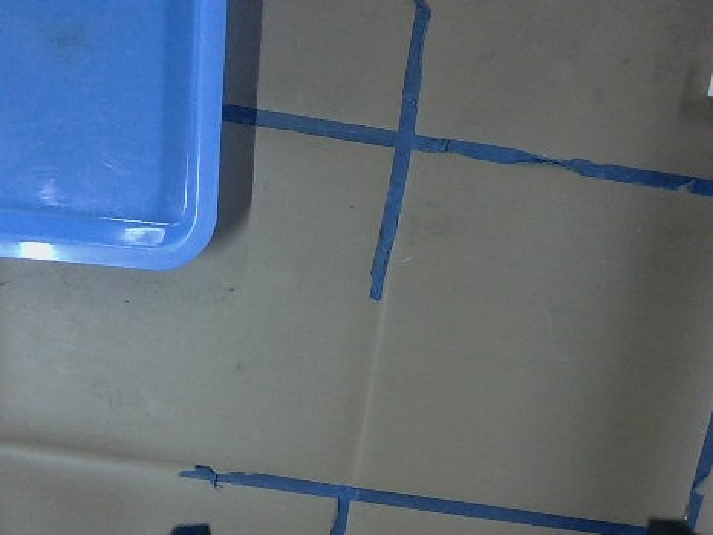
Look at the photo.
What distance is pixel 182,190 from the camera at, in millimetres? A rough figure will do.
Around 446 millimetres.
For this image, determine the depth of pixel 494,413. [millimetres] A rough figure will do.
It's roughly 472 millimetres from the lens.
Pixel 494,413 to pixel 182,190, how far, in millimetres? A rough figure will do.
roughly 249 millimetres
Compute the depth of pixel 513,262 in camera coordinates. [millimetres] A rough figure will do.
About 452 millimetres.
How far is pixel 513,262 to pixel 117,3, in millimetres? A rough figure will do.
Approximately 286 millimetres.
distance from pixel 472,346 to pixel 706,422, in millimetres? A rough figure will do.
It's about 168 millimetres.
